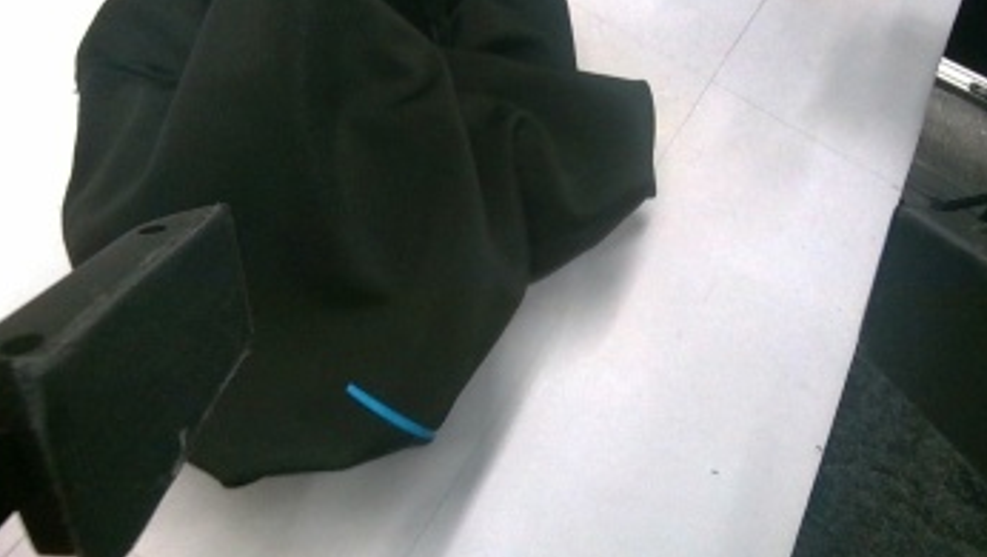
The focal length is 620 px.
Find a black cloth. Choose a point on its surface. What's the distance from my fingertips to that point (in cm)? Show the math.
Where the fingertips would meet: at (543, 256), depth ~ 10.8 cm
Black cloth: at (332, 84), depth ~ 17.4 cm
Ahead = object depth - fingertip depth = 17.4 - 10.8 = 6.6 cm
Right of the fingertips ~ -5.7 cm
Down from the fingertips ~ -5.1 cm
Total distance = sqrt(ahead**2 + right**2 + down**2) = sqrt(6.6**2 + (-5.7)**2 + (-5.1)**2) = 10.1 cm
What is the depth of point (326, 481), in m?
0.193
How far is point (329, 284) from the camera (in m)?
0.170
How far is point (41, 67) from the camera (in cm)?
24.9
